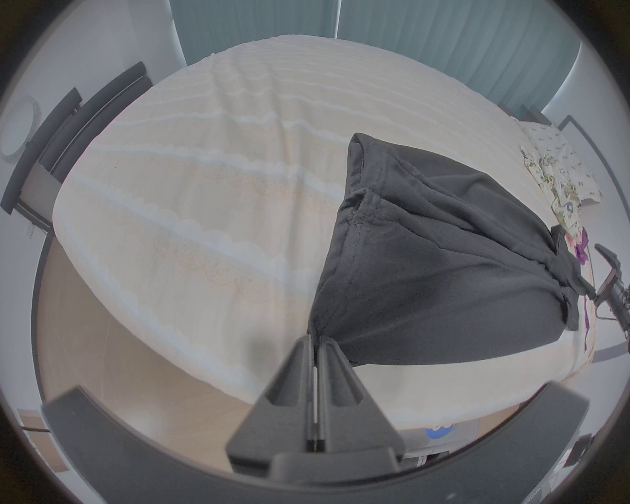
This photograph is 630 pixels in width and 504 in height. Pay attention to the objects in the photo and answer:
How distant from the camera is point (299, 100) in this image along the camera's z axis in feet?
0.615

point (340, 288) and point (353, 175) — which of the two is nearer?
point (340, 288)

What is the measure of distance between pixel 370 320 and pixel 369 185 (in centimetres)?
9.1

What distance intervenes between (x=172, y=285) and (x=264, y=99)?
25.6 cm

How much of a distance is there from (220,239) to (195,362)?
0.089 meters

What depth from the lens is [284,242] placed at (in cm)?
11.5

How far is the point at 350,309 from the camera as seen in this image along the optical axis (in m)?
0.097

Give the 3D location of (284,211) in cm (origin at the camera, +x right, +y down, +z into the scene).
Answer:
(-2.2, -3.0, 12.3)

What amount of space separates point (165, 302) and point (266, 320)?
7.8 cm

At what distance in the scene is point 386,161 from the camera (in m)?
0.119

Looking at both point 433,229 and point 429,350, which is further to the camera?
point 433,229

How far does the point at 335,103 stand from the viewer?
0.624 ft

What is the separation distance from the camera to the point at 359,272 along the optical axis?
10.1cm

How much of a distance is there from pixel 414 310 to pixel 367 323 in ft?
0.111

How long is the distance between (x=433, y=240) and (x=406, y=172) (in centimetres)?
6.1

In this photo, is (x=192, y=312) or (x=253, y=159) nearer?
(x=192, y=312)

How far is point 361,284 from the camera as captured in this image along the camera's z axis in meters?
0.100

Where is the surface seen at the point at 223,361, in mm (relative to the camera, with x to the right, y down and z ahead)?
(-58, 70, 90)

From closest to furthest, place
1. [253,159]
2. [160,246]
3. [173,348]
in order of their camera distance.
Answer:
1. [173,348]
2. [160,246]
3. [253,159]

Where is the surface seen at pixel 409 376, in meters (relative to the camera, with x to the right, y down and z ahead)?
(0.064, 0.084, 0.090)

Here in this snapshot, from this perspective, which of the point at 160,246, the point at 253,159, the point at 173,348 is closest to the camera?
the point at 173,348

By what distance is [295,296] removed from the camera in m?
0.104

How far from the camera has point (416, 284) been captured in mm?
103
